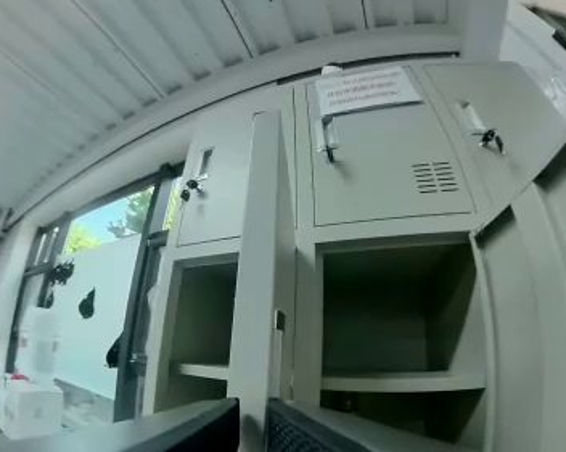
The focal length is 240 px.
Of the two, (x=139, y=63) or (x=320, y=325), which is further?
(x=139, y=63)

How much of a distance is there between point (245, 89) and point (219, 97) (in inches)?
7.34

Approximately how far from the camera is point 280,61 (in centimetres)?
142.3

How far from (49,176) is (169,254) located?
127.02 inches

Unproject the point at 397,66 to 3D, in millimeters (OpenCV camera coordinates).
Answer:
(285, -401, 551)

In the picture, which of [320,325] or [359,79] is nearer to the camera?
[320,325]

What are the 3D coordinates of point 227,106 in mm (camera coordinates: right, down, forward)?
(-154, -352, 686)

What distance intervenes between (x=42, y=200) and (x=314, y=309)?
367.5 centimetres

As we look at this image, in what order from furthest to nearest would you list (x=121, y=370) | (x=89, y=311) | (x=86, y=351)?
(x=89, y=311)
(x=86, y=351)
(x=121, y=370)

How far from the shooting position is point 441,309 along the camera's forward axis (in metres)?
0.487

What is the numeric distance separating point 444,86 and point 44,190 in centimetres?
367.3

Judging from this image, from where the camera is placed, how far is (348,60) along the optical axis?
1.377 meters

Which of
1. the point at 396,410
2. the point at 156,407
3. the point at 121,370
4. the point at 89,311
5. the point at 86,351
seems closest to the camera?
the point at 156,407

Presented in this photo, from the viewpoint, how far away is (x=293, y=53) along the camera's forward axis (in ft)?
4.686

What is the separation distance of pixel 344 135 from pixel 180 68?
5.359ft

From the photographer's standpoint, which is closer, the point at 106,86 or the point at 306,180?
the point at 306,180

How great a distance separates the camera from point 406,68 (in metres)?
0.544

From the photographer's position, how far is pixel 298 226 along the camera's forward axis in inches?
16.56

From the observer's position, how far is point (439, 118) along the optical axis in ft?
1.462

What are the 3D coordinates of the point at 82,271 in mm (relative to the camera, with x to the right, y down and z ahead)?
(-1896, 353, 1835)

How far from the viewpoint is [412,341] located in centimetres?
59.6

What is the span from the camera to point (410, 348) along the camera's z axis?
589mm

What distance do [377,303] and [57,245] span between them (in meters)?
3.416
